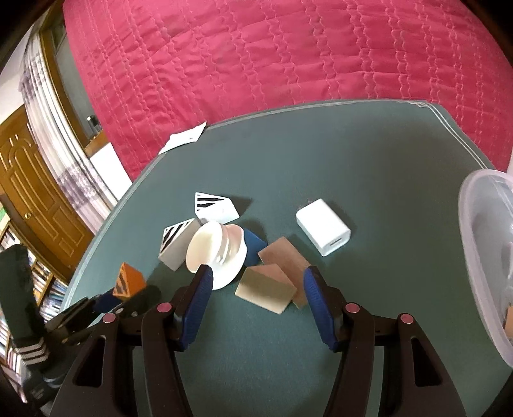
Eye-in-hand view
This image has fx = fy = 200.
In this photo, the way the white charger cube at (328, 233) must go, left or right, to reach the orange block at (130, 281) is left.
Taking the orange block at (130, 281) as reference, the small plain wooden block at (264, 285) appears on the right side in the photo.
